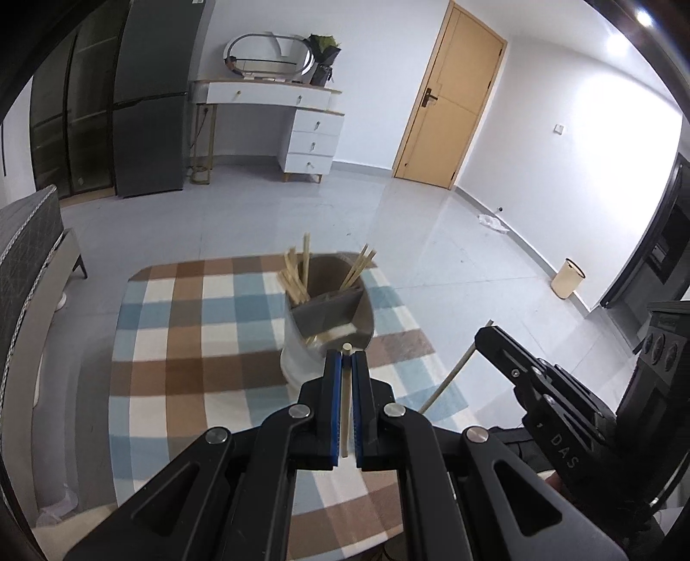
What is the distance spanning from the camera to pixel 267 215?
1387 millimetres

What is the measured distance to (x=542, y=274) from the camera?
193.9 cm

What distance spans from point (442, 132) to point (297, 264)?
9.309 feet

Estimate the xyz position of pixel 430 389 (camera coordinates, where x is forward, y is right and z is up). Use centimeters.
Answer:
(43.3, 15.3, -16.8)

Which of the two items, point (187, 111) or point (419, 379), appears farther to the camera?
point (187, 111)

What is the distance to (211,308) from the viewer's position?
0.440m

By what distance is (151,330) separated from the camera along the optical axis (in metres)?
0.368

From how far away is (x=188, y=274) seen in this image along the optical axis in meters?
0.481

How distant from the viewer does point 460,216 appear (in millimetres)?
2237

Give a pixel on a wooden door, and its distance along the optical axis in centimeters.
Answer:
(453, 95), 198.7 centimeters

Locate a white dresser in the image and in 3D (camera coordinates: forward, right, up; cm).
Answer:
(311, 134), at (152.9, -21.9, 106.1)

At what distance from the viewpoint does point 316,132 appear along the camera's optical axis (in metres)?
1.533

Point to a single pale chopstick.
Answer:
(345, 414)

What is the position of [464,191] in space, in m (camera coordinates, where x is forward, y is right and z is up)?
(2.803, 1.451, 1.242)

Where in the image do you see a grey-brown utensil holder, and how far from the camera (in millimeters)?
[341,307], 347 millimeters

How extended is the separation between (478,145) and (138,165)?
128.63 inches

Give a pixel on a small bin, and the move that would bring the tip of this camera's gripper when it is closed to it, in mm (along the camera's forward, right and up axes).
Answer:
[568,278], offset (1471, 1839, 162)

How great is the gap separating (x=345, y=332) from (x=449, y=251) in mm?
1455

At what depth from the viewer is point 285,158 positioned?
5.360 ft

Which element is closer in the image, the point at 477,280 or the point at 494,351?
the point at 494,351

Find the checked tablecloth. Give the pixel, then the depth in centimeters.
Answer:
[194, 337], 38.9 centimeters

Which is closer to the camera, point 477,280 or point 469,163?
point 477,280

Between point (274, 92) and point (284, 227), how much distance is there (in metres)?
0.867
